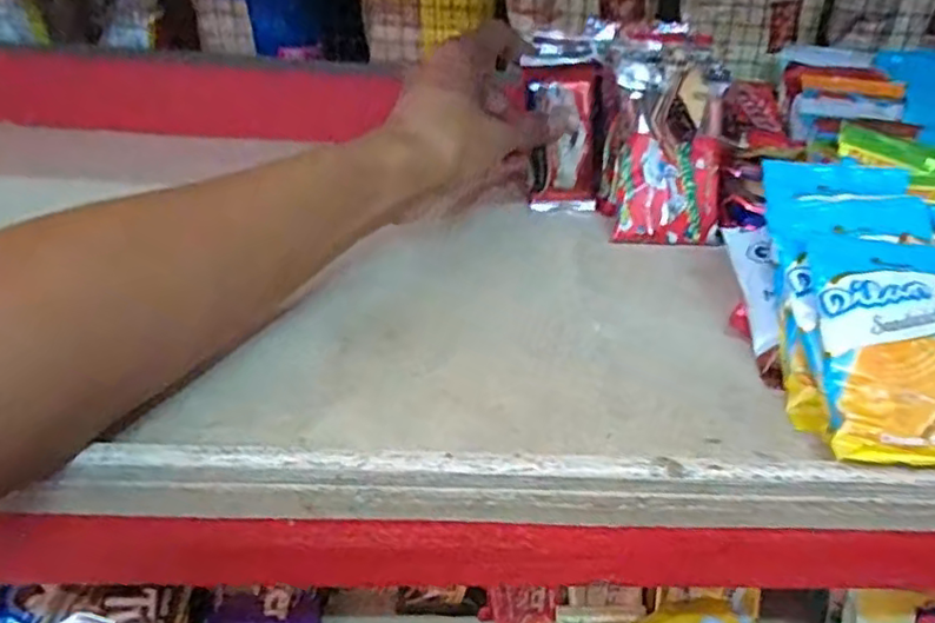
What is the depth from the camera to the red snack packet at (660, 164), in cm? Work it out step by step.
Edges: (671, 64), (660, 245)
Physical size across the line of sight ≈ 11.0 cm
Size in the image = √((671 − 660)² + (245 − 64)²) = 181 px
Focal length ≈ 710 px
Distance = focal length × physical size ÷ size in the image = 710 × 11.0 ÷ 181 = 43.1 cm
